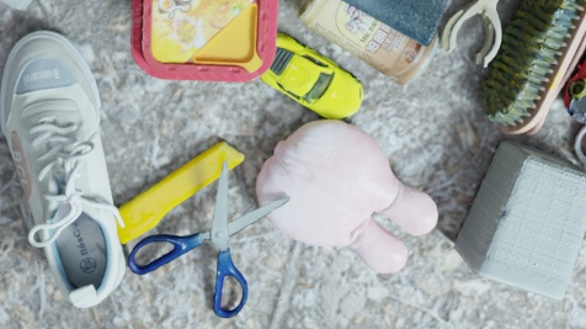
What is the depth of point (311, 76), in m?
0.990
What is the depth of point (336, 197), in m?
0.992
